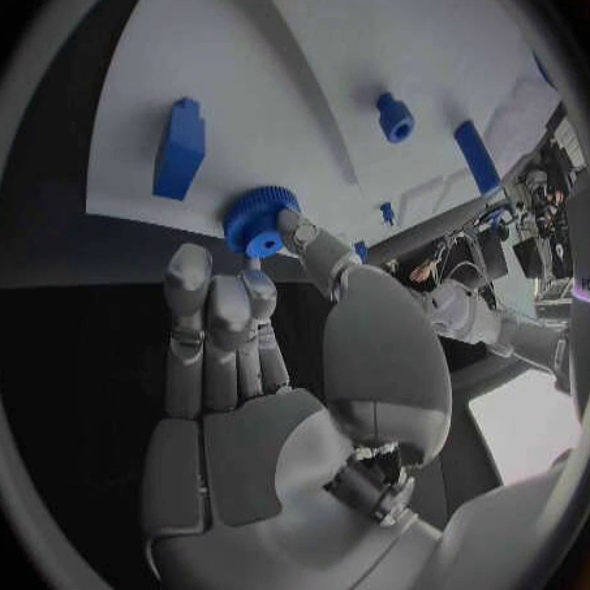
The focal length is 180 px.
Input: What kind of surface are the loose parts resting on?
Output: They are resting on a flat, white surface that looks like a tabletop or sheet.
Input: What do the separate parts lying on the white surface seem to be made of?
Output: They seem to be made of plastic.
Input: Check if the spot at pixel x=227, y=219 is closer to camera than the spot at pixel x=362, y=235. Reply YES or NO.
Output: YES
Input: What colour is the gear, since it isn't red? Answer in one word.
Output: Blue
